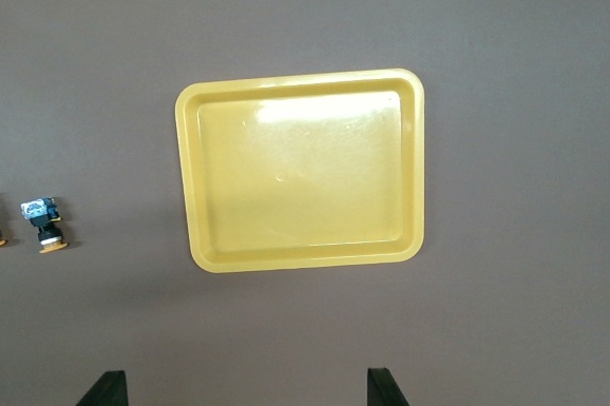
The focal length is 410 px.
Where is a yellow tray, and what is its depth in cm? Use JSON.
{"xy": [305, 250], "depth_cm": 60.4}
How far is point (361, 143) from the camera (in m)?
0.576
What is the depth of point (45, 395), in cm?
67.0
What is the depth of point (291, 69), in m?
0.557
